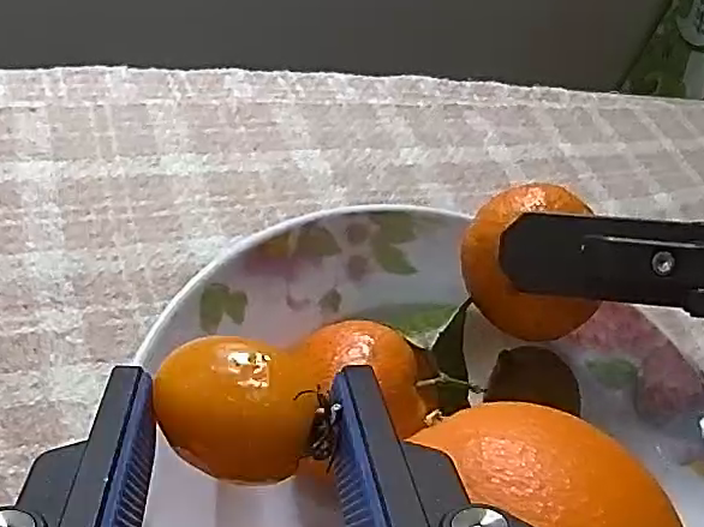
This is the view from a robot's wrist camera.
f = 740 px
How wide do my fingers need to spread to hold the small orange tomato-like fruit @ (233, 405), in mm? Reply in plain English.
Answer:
Edge to edge, the small orange tomato-like fruit @ (233, 405) spans 26 mm.
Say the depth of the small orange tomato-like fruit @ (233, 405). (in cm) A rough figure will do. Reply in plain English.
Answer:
The camera is separated from the small orange tomato-like fruit @ (233, 405) by 11 cm.
